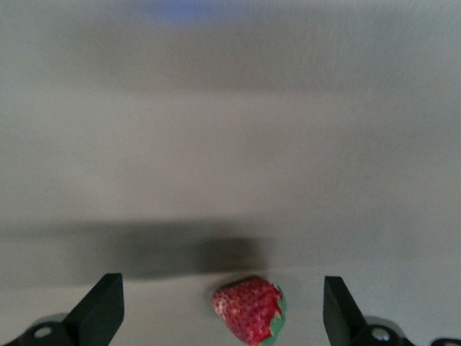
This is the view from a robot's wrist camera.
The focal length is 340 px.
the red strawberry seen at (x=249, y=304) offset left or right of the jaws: right: 1.1 centimetres
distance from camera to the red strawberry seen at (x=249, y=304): 16.5 centimetres
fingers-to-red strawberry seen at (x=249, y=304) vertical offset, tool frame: down: 1.1 centimetres
